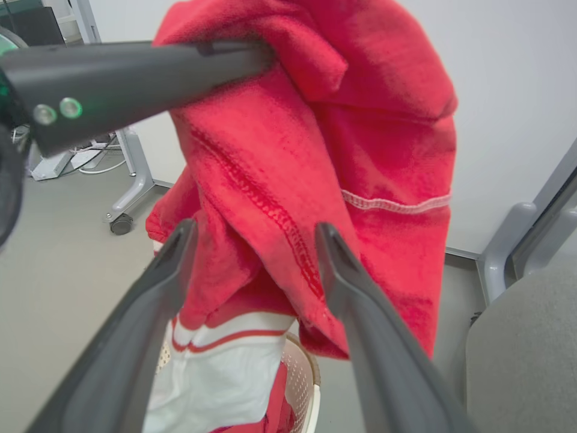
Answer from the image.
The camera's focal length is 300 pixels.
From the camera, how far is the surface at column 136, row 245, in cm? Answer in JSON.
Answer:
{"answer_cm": 78.8}
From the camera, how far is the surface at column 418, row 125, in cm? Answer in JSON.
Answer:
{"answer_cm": 12.0}
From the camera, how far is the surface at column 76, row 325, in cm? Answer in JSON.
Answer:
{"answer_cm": 60.7}
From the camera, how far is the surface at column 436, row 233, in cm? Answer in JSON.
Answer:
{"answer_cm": 14.2}
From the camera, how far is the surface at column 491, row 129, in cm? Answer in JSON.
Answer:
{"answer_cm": 53.2}
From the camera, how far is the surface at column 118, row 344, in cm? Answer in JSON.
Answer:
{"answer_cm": 5.9}
